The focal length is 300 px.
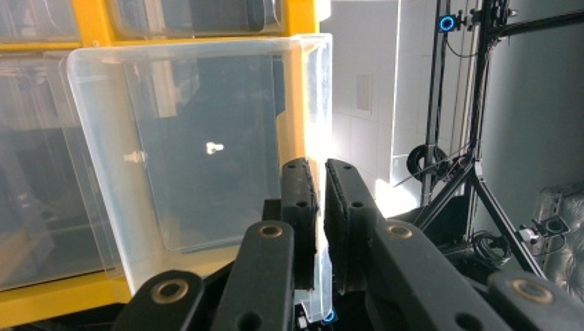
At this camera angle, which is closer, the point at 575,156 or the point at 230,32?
the point at 230,32

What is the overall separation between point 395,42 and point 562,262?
1986 millimetres

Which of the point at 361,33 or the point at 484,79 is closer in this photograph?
the point at 484,79

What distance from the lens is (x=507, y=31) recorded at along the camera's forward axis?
111.2cm

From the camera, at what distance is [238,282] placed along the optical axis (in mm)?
55

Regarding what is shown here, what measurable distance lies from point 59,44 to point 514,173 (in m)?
2.590

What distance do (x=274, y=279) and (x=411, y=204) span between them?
2.029m

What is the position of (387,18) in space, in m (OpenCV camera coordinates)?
(0.605, -0.919, 1.864)

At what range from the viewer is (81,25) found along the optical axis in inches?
5.18

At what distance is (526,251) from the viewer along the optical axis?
1212mm

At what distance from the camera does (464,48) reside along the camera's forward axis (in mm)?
1397

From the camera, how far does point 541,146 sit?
210.7cm

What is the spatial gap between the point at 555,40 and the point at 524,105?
0.435 meters

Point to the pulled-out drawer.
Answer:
[200,145]

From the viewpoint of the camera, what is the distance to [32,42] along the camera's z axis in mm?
130

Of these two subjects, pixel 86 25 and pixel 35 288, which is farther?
pixel 35 288

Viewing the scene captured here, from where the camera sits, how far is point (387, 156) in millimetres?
2150

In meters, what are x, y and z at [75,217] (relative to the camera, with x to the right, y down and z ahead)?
(-0.113, 0.027, 0.155)
